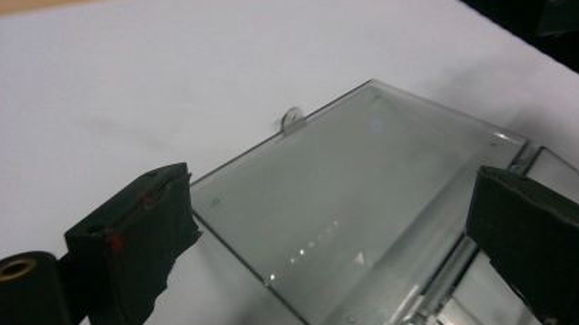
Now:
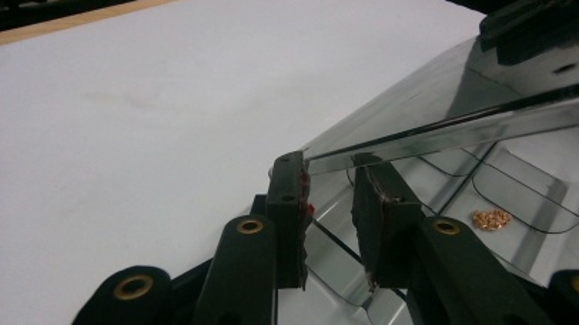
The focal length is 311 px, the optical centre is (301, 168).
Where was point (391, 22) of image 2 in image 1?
[446, 50]
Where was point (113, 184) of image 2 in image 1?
hidden
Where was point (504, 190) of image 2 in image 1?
out of view
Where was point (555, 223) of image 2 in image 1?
out of view
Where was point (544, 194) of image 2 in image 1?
out of view
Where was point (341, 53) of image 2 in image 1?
[395, 89]
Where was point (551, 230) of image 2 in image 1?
out of view
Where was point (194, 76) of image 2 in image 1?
[224, 104]
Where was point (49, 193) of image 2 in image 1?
hidden
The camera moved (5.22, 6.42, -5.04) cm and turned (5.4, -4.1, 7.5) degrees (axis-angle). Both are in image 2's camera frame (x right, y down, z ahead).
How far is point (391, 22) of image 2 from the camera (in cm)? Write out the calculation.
Match in image 1: (446, 50)
Lens distortion: small
With the camera's turn undone = (446, 50) rotated by (-5.4, 4.1, -7.5) degrees = (453, 60)
Shift in x = 453 − 391 = 62 px
Pixels from centre = 453 − 301 = 152 px
Depth = (focal length × move right − pixels from centre × move ahead) / shift = (311 × 5.22 − 152 × (-5.04)) / 62 = (1623.42 − (-766.08)) / 62 = 2389.5 / 62 = 38.5 cm
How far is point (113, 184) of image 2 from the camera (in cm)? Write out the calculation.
Match in image 1: hidden, so can't triangulate
Estimated depth ≈ 19.2 cm
